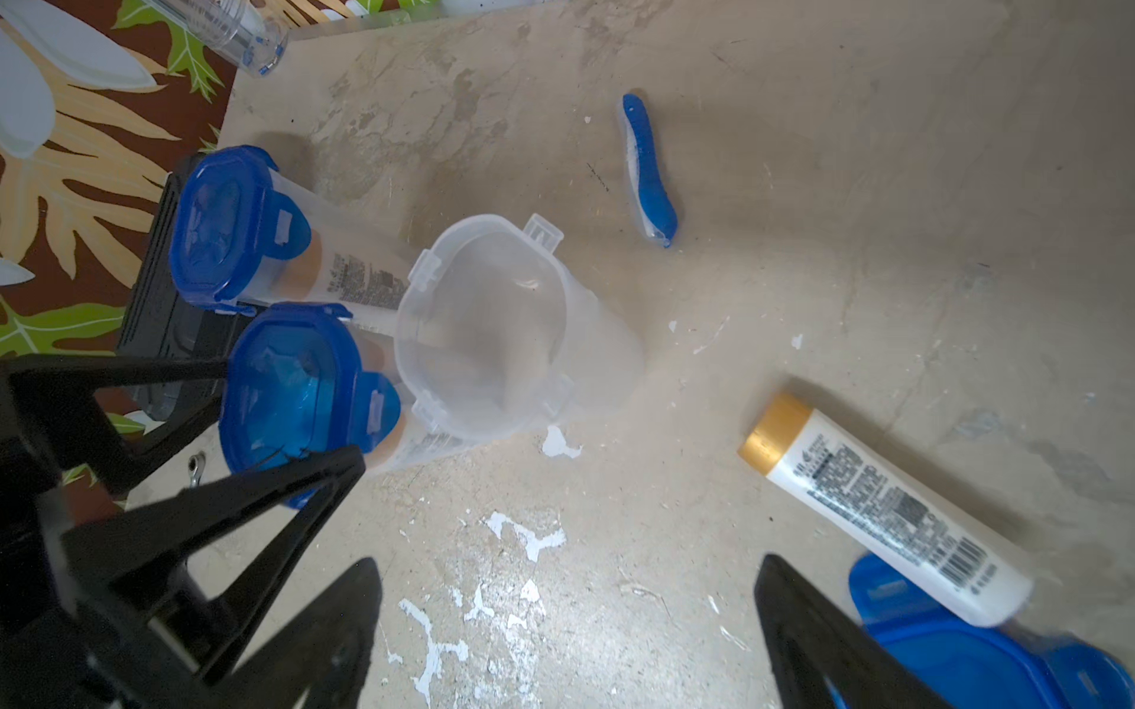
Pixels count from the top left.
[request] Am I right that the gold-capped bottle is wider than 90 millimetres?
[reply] Nope
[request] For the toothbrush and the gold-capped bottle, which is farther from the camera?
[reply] The toothbrush is deeper.
